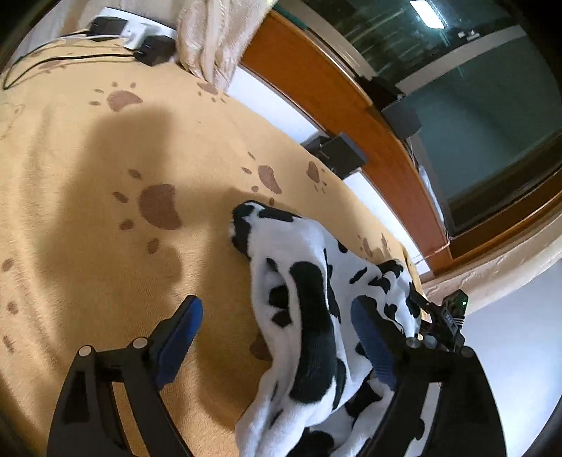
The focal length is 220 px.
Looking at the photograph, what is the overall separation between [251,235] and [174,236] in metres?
0.063

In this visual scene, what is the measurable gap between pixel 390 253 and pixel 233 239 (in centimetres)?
47.5

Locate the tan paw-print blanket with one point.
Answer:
(87, 211)

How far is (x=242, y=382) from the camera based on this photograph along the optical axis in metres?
0.144

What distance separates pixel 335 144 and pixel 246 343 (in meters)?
0.357

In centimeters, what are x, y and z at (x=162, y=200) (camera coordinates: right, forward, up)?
(-9.7, 16.3, 3.2)

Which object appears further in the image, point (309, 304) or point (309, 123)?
point (309, 123)

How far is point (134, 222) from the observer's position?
0.139 meters

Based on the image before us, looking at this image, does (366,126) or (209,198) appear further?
(366,126)

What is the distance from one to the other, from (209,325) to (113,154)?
16.9 centimetres

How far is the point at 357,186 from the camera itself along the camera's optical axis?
48.3 cm

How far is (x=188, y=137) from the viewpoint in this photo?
0.209m

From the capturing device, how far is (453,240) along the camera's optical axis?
722 millimetres

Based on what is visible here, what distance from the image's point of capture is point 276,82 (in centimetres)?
30.3

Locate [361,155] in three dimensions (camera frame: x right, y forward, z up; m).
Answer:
(0.170, 0.389, 0.167)

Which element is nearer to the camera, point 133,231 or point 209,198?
point 133,231

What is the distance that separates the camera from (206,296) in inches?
6.27

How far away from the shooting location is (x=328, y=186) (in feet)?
1.298
